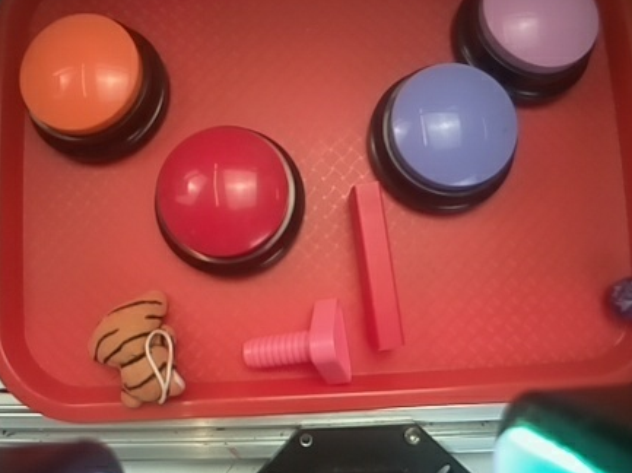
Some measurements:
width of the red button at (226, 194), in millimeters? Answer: about 81 millimeters
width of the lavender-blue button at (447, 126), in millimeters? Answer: about 75 millimeters
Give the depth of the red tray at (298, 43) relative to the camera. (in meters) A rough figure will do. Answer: about 0.30 meters
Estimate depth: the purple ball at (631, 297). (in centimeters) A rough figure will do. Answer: about 28 centimeters
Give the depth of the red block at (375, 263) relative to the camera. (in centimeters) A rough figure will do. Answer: about 26 centimeters
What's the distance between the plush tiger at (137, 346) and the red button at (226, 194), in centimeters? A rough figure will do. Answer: about 9 centimeters
